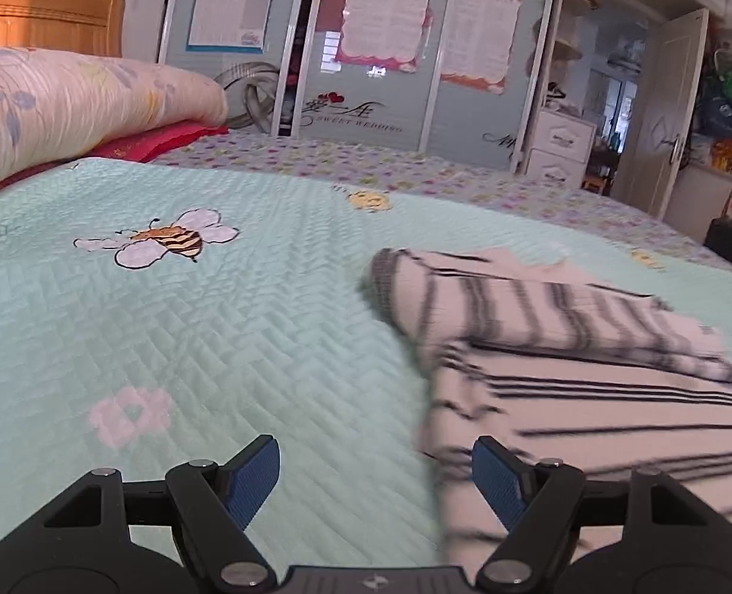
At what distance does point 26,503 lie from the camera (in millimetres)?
144

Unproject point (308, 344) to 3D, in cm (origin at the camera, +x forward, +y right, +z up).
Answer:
(31.1, -4.1, -3.3)

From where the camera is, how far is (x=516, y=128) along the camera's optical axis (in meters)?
2.272

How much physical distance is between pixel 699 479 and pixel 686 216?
2.920 meters

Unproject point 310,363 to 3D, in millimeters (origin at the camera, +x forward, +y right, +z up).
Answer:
(291, -37, -44)

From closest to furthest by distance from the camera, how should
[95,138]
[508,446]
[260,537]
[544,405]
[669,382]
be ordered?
[260,537], [508,446], [544,405], [669,382], [95,138]

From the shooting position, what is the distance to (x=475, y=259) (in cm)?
49.1

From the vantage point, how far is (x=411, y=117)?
221.4 centimetres

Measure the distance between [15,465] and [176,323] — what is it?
16.1 cm

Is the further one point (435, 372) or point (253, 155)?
point (253, 155)

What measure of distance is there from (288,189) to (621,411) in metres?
0.578

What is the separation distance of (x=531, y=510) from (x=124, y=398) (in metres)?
0.229

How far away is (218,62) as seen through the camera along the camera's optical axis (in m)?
2.009

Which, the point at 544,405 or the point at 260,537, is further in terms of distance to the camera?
the point at 544,405

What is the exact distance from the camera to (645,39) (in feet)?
8.244

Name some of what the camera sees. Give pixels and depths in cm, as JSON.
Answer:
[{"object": "open white door", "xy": [665, 107], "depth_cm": 230.4}, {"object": "mint bedspread", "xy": [141, 336], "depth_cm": 28.0}, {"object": "floral rolled quilt", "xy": [22, 107], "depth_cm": 43.0}]

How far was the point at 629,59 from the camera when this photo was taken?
8.554ft

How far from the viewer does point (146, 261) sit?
37.4 centimetres
